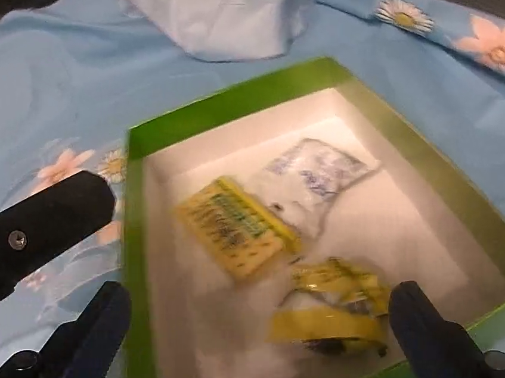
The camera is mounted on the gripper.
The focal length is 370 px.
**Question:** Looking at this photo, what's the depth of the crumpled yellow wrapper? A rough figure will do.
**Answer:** 0.17 metres

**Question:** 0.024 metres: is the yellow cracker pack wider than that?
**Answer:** yes

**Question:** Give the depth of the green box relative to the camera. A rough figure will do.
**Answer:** 0.24 metres

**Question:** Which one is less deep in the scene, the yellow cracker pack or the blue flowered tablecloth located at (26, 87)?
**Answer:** the yellow cracker pack

